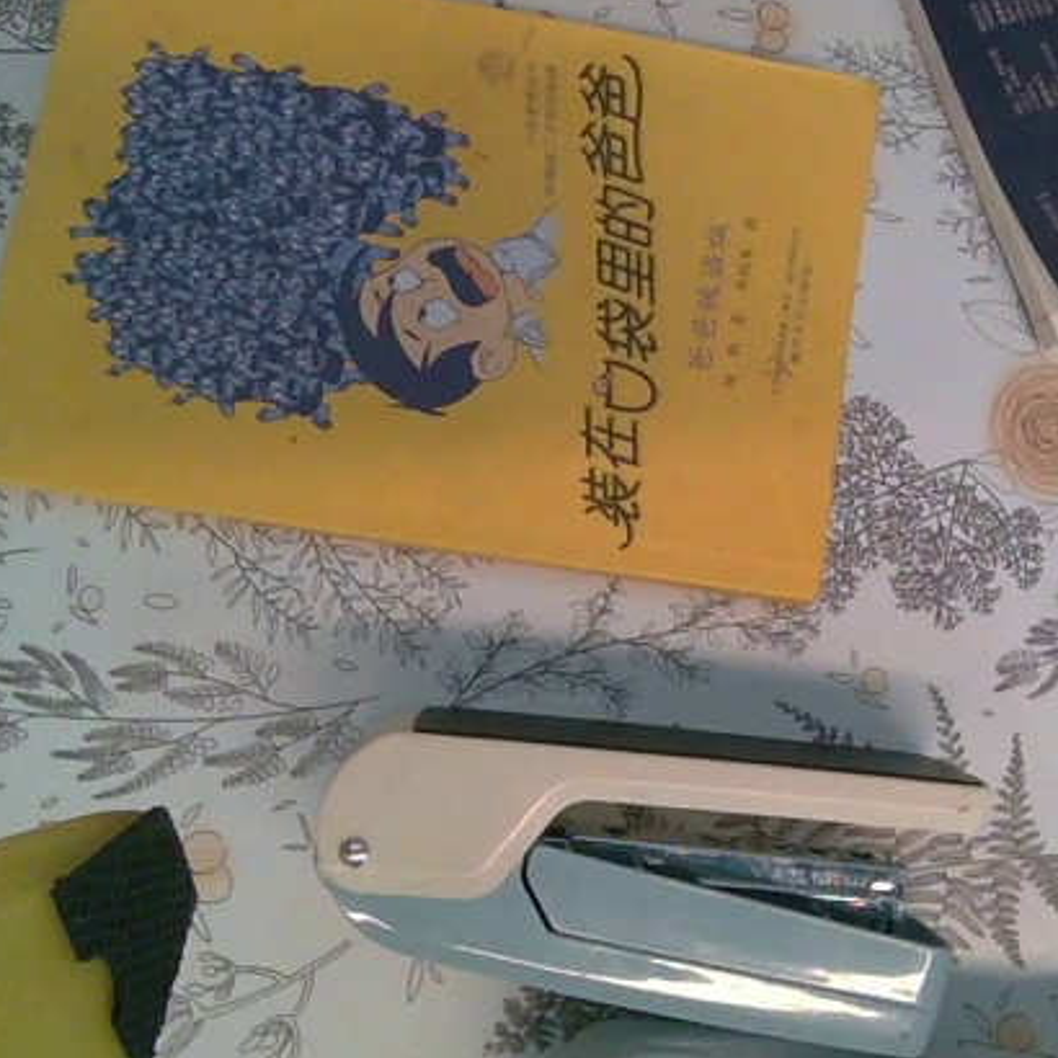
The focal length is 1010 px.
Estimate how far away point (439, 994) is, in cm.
24.4
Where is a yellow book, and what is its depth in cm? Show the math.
Position in the image: (380, 264)
Edge pixels: (22, 200), (848, 330)
Size in pixels = sqrt((848 - 22)^2 + (330 - 200)^2) = 836 px
Actual size: about 20.9 cm
Depth = focal length * actual size / size in pixels = 1010 * 20.9 / 836 = 25.2 cm
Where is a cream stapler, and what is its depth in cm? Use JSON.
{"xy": [473, 852], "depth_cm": 21.2}
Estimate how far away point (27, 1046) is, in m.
0.073
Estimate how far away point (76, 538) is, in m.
0.246
